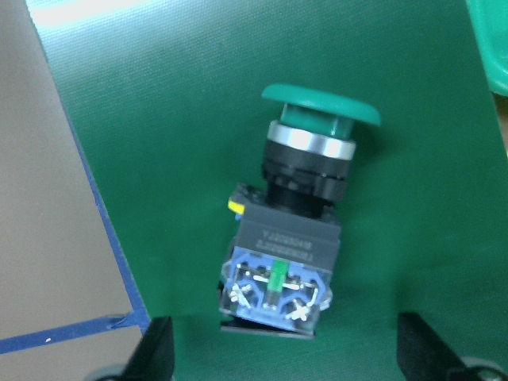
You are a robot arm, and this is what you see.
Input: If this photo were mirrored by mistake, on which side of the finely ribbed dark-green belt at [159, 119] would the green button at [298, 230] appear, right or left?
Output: Left
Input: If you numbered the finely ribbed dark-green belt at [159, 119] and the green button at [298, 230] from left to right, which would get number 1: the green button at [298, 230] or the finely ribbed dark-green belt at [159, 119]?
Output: The finely ribbed dark-green belt
